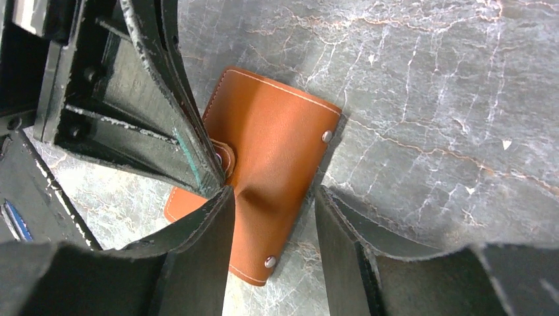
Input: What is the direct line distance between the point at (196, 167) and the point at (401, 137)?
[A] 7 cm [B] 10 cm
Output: [B] 10 cm
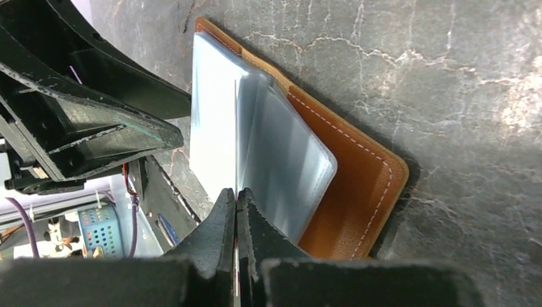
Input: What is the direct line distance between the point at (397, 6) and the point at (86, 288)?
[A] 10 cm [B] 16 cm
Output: [A] 10 cm
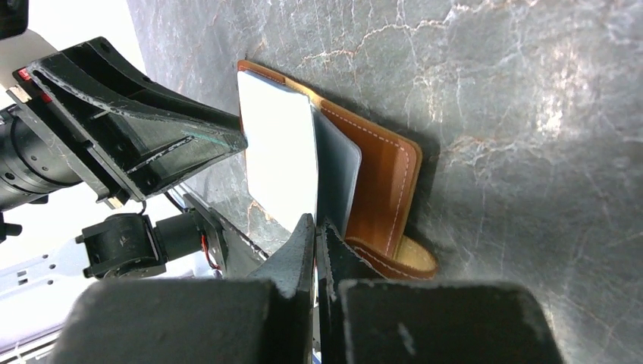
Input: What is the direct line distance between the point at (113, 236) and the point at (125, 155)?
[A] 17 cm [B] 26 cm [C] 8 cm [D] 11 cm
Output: [B] 26 cm
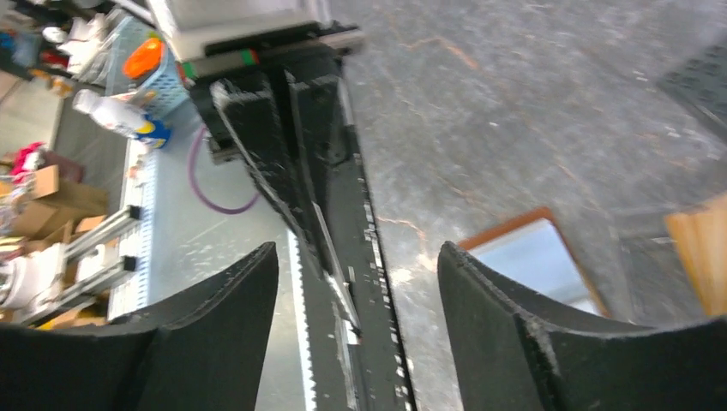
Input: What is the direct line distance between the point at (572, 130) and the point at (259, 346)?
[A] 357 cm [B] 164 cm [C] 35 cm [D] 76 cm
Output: [C] 35 cm
